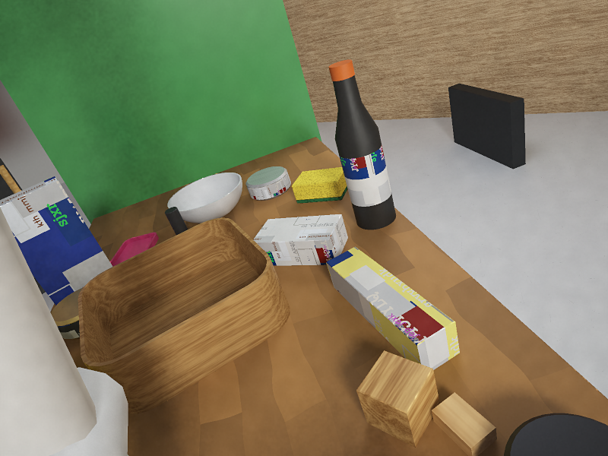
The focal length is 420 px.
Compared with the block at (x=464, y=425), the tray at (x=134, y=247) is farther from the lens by 47.0 cm.
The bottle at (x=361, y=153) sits 55.5 cm from the camera.
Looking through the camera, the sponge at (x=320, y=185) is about 72.0 cm away.
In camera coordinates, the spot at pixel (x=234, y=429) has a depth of 39.4 cm.
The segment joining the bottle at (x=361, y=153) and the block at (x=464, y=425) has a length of 34.4 cm.
